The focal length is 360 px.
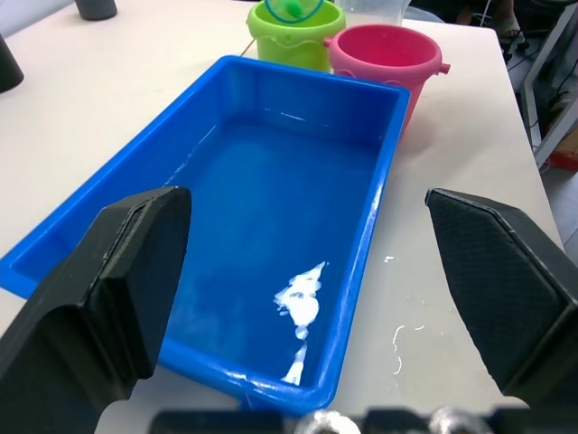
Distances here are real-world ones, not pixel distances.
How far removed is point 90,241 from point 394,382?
20.3cm

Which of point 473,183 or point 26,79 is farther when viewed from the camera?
point 26,79

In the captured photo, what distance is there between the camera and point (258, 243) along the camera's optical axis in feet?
0.91

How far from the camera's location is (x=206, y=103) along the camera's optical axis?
0.35 meters

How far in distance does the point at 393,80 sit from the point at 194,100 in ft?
0.62

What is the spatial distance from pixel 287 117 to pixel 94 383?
0.35 m

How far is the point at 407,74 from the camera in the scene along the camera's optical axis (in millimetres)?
335

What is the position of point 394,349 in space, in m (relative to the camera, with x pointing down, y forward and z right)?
(0.085, 0.226, 0.068)

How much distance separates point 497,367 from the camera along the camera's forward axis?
0.07 m

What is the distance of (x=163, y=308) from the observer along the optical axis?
3.01 inches

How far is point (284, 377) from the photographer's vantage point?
211 millimetres

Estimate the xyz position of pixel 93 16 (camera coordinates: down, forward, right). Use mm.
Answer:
(-353, 620, -344)

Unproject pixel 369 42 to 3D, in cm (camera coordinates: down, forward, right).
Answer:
(-19.4, 39.1, 9.2)

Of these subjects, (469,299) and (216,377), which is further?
(216,377)

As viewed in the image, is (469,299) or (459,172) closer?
(469,299)

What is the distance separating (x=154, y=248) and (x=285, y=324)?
17.7 centimetres

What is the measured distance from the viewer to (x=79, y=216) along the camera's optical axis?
0.772 feet

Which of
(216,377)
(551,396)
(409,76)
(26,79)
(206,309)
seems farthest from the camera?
(26,79)

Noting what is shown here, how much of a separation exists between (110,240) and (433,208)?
81 millimetres

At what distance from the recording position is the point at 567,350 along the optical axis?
0.191 feet

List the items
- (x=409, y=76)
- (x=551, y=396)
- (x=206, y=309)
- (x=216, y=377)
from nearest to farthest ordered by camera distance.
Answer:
(x=551, y=396) → (x=216, y=377) → (x=206, y=309) → (x=409, y=76)

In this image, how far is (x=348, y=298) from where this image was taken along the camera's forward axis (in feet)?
0.61

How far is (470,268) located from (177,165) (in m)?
0.29
